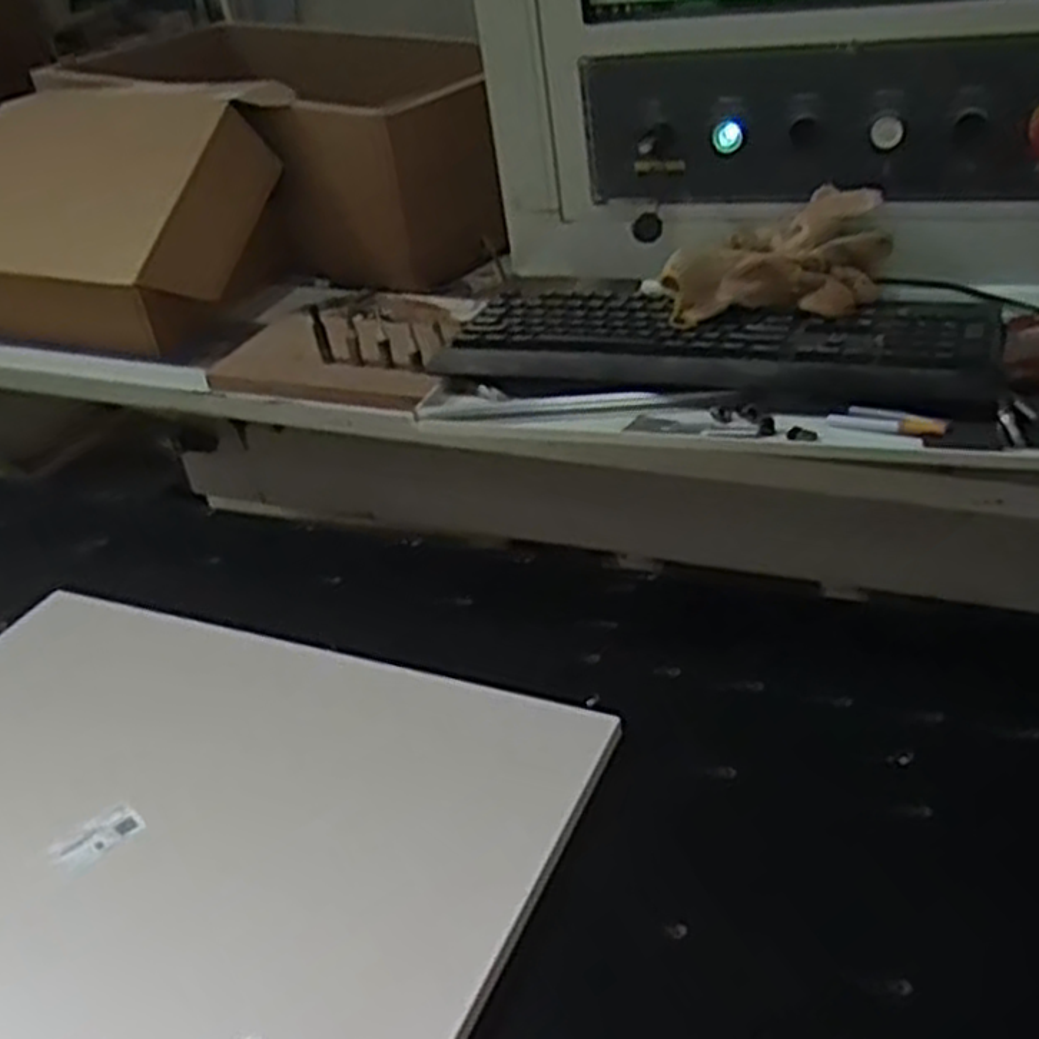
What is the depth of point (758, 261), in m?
0.876
